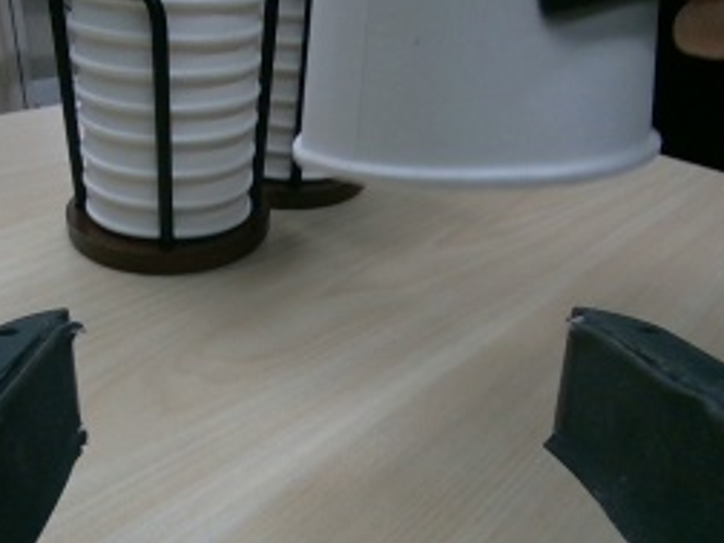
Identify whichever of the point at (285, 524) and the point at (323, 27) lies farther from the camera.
The more distant is the point at (285, 524).

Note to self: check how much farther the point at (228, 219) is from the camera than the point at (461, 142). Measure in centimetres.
16.2 centimeters behind.

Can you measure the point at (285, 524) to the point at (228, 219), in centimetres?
Around 15.6 centimeters, point to point.

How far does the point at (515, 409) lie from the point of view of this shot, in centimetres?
Maybe 23.8 centimeters.

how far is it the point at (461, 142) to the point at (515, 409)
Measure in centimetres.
Roughly 13.7 centimeters.

